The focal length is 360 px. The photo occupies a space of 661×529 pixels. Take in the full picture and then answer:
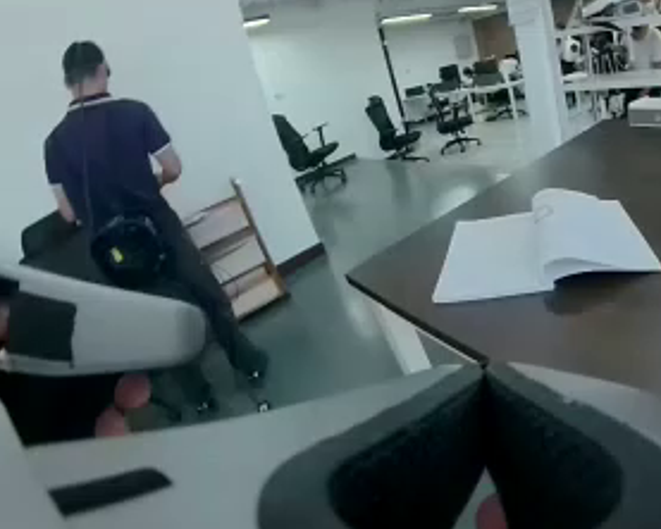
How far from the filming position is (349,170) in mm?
5115

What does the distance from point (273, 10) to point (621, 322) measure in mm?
5358

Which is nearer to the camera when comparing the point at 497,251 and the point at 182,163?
the point at 497,251

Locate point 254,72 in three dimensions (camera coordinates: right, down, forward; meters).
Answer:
(-0.583, -1.236, 2.334)

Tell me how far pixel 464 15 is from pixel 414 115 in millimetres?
1943

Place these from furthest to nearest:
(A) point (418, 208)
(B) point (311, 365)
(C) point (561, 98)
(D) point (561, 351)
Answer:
(A) point (418, 208), (C) point (561, 98), (B) point (311, 365), (D) point (561, 351)

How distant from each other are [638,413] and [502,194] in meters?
0.824

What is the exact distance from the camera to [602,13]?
146.0cm

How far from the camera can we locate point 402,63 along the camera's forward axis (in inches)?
202.26

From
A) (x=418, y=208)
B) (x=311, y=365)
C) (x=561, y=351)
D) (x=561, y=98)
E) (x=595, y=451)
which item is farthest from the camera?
(x=418, y=208)

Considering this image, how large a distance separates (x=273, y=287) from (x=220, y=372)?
63.8 centimetres

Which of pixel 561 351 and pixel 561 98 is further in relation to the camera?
pixel 561 98

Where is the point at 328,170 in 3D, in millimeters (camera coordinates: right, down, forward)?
(-66, -1186, 4672)

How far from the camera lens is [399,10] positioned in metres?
4.875

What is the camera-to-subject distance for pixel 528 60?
2.113 metres

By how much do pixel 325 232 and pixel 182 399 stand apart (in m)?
1.797

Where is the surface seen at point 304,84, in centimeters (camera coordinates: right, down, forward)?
(-48.2, -238.7, 472.8)

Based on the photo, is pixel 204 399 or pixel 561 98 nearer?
pixel 204 399

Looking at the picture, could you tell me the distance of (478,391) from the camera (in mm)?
99

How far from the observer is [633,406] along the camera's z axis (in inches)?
2.38

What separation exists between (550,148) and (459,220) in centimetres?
225.9

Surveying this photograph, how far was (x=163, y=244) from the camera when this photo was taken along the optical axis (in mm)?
1431

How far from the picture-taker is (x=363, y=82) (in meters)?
5.050
